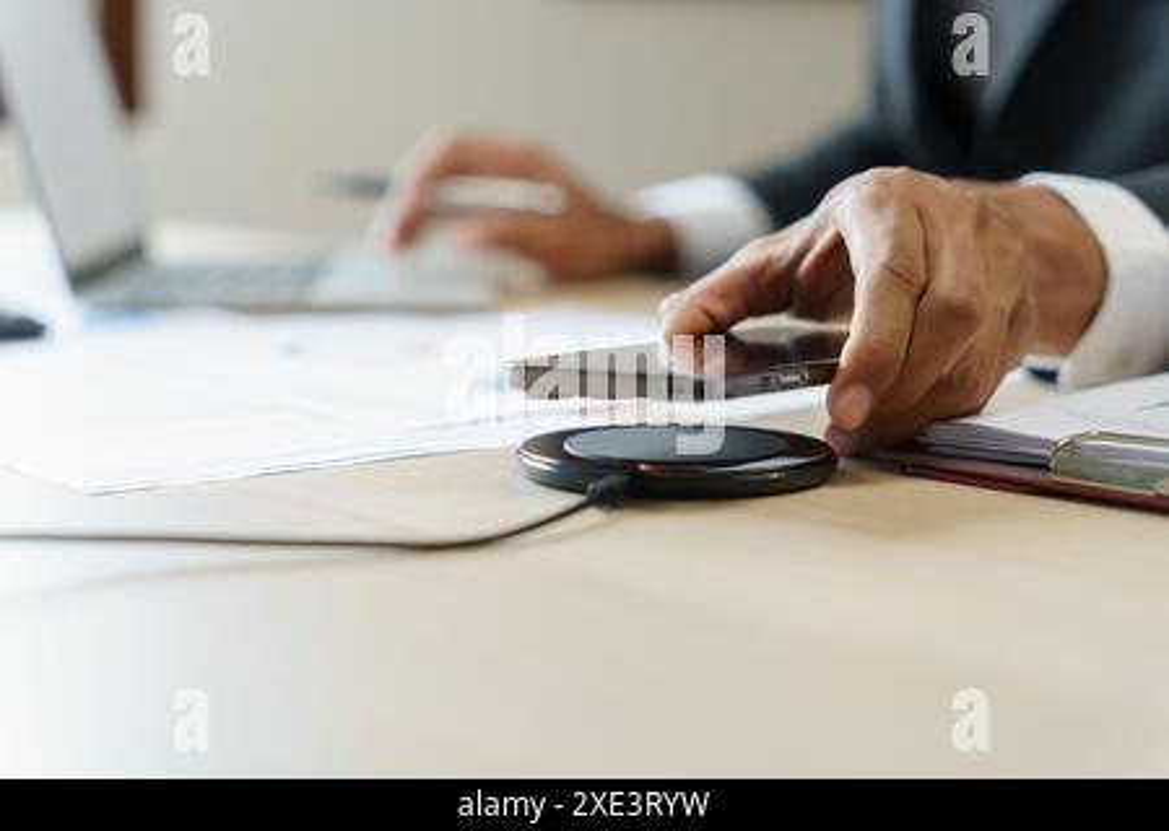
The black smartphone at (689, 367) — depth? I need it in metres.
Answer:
0.850 m
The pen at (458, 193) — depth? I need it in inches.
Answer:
56.1 in
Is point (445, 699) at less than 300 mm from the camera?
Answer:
No
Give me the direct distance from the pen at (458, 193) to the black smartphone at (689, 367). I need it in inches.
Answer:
23.3 in
